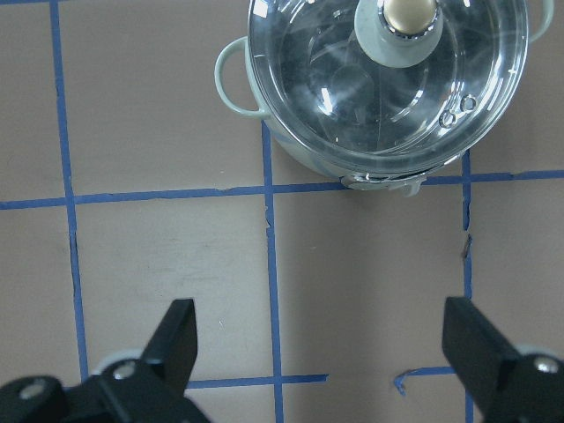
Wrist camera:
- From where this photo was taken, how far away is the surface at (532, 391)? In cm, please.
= 9.0
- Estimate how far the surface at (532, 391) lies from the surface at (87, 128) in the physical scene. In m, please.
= 0.509
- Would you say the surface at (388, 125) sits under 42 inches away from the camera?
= Yep
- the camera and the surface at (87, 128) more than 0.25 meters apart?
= Yep
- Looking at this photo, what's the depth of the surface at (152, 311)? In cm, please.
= 50.2
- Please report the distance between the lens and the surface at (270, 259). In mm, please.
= 498
